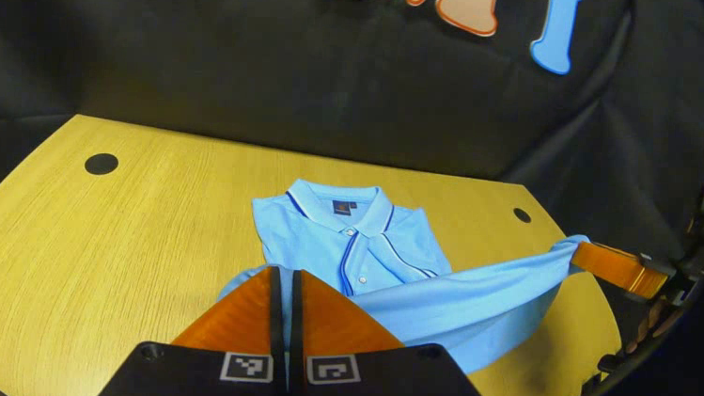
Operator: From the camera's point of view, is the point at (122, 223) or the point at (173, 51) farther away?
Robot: point at (173, 51)
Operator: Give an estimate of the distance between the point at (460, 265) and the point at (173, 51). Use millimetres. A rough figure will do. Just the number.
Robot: 540
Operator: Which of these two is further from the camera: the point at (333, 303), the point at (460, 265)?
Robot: point at (460, 265)
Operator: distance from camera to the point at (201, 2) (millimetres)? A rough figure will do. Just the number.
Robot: 270
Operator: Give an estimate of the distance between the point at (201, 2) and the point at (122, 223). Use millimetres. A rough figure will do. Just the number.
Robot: 335
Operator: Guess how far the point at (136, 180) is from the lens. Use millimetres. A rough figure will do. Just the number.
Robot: 327
